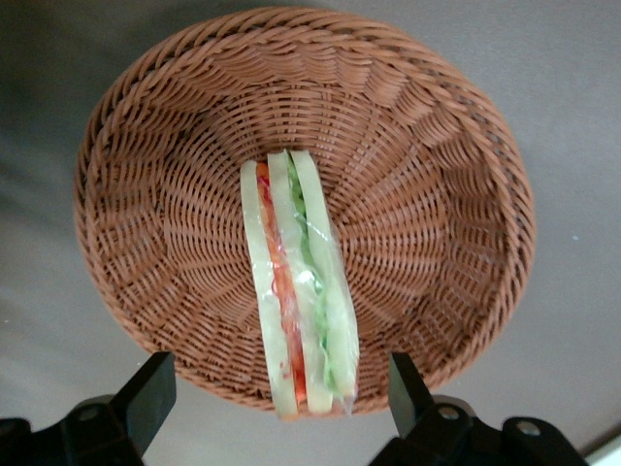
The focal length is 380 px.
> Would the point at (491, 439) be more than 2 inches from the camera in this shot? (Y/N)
Y
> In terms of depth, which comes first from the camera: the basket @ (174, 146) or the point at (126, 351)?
The basket @ (174, 146)
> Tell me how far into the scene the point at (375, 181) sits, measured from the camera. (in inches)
9.9 inches
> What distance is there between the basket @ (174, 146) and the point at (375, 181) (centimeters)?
14.0 centimeters
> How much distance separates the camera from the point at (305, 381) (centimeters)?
20.7 centimeters
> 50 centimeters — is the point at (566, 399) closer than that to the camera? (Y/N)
Y
